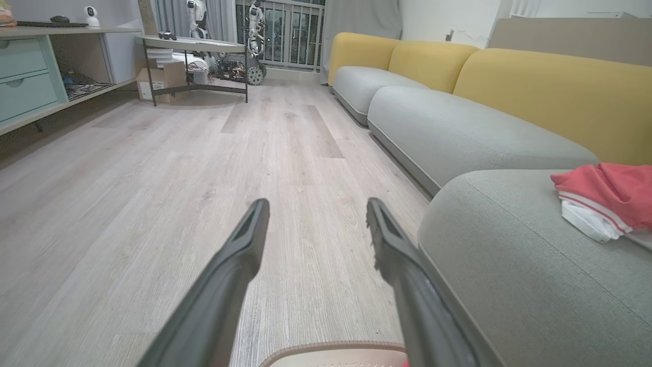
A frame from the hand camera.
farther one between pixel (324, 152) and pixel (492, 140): pixel (324, 152)
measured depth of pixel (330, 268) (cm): 72.2
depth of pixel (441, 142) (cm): 100.8
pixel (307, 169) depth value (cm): 123.2
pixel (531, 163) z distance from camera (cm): 79.5
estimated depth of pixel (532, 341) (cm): 37.6
